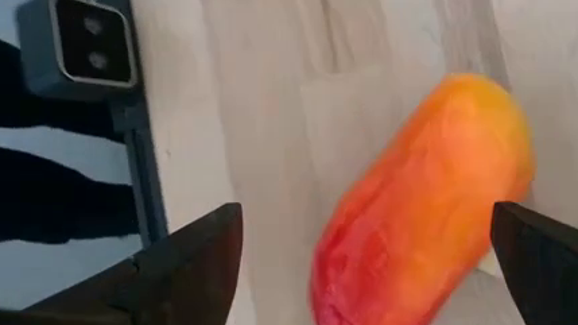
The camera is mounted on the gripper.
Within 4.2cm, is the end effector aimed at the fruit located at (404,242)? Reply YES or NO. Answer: YES
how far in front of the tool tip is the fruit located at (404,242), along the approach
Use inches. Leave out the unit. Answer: 1.2
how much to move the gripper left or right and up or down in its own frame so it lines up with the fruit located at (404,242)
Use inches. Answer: right by 0.7, then down by 1.1
